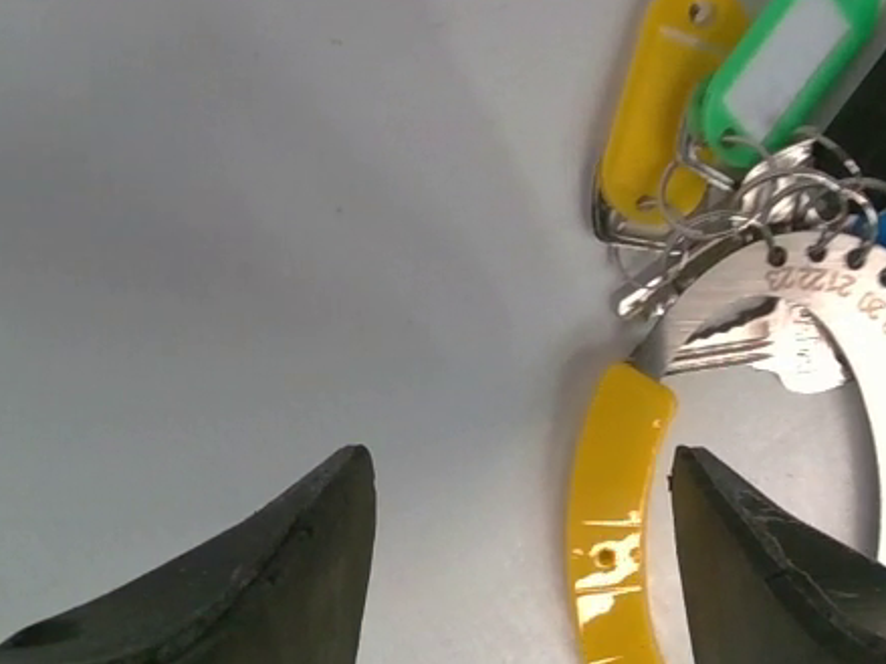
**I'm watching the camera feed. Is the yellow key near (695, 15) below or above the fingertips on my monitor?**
Above

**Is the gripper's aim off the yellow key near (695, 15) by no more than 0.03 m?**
No

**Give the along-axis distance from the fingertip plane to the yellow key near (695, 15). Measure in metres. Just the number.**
0.083

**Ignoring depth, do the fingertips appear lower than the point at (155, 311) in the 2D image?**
Yes

